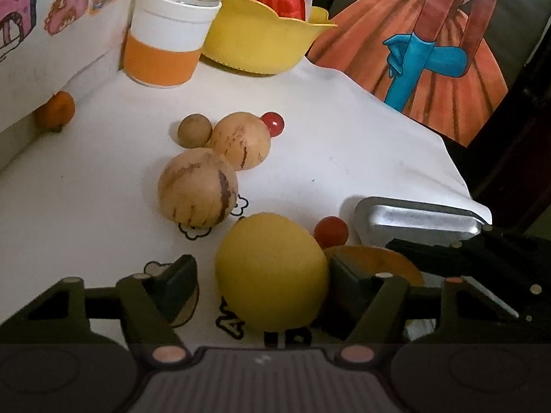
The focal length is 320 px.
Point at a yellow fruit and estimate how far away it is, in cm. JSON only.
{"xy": [271, 269], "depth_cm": 13.7}
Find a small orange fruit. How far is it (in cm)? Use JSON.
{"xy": [52, 116], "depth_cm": 18.3}
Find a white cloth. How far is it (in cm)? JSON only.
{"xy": [73, 206], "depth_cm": 16.6}
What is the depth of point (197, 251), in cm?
18.1
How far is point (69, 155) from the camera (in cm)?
19.1
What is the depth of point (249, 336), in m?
0.153
